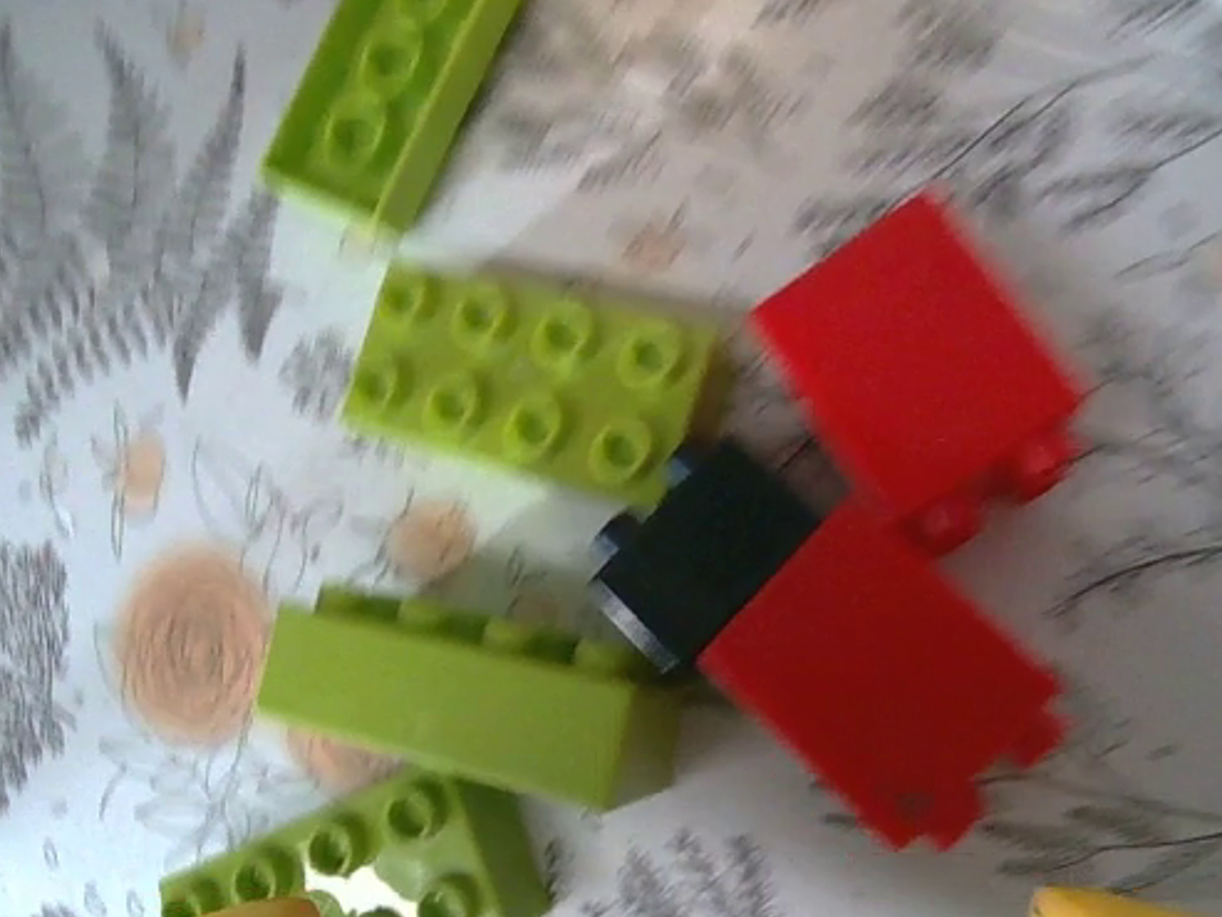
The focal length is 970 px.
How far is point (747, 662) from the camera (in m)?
0.137
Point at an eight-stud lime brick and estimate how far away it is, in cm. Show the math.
Position in the image: (544, 377)
Endpoints: (367, 333), (715, 424)
Size in pixels = √((715 − 367)² + (424 − 333)²) = 360 px
True size ≈ 6.5 cm
Depth = focal length × true size / size in pixels = 970 × 6.5 / 360 = 17.5 cm
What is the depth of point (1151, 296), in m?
0.156
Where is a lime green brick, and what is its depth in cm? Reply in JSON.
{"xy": [417, 866], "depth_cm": 16.0}
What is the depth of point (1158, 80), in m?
0.159
